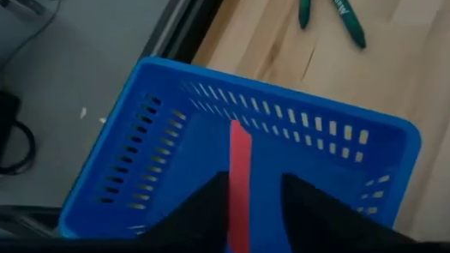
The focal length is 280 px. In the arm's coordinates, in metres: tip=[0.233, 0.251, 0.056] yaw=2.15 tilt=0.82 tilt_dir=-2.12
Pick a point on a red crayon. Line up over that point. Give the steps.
Red crayon: at (239, 166)
Going straight down, the gripper lands at: (260, 188)
Error right in the image ≈ -0.003 m
Error up in the image ≈ 0.006 m
Image right, in the arm's axes = (cos(yaw), sin(yaw)) = (cos(2.15), sin(2.15)) = (-0.547, 0.837)
Image up, in the arm's axes = (-sin(yaw), cos(yaw)) = (-0.837, -0.547)
Move = error right × image right + error up × image up = -0.003 × (-0.547, 0.837) + 0.006 × (-0.837, -0.547) = (-0.003, -0.006) m
Target = tip + move = (0.233, 0.251) + (-0.003, -0.006) = (0.230, 0.245) m
Length of the move = √((-0.003)² + (-0.006)²) = 0.007 m
Lined up already (within 0.02 m)? 0.007 < 0.02, so yes
